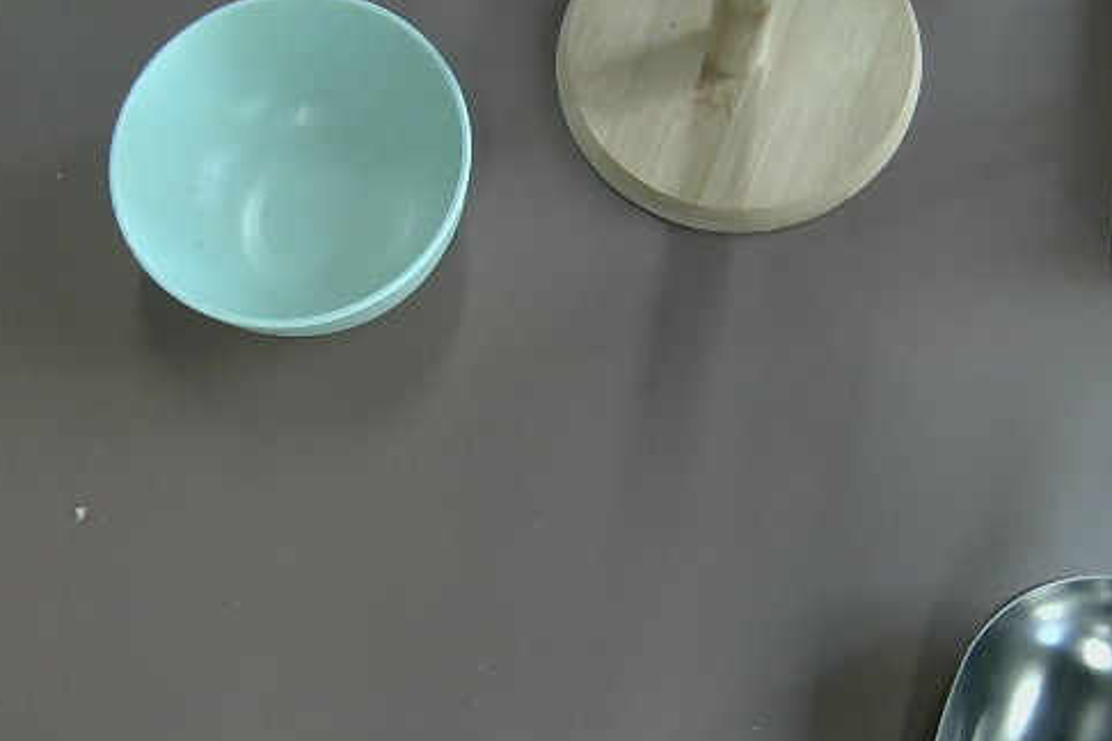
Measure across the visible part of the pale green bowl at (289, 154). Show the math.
Actual size ≈ 13.3 cm
Opposite edges: (110, 162), (470, 162)
Apparent size = 470 - 110 = 360 px
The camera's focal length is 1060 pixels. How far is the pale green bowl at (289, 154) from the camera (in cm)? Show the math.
Depth = focal length × actual size / apparent size = 1060 × 13.3 / 360 = 39.2 cm
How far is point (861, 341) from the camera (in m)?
0.423
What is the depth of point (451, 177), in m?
0.393
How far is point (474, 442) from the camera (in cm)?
42.3
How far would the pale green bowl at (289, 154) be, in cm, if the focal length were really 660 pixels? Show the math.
Depth = focal length × actual size / apparent size = 660 × 13.3 / 360 = 24.4 cm
